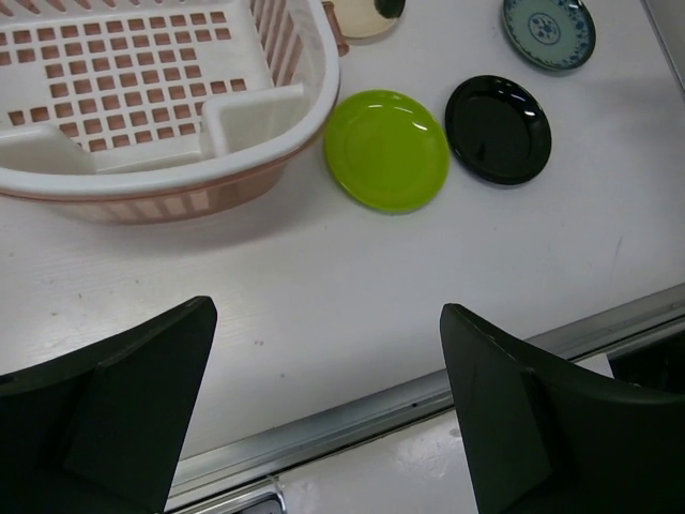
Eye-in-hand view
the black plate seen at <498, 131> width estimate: 14.7cm
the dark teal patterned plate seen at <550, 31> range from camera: 60.0cm
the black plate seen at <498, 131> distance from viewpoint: 53.6cm
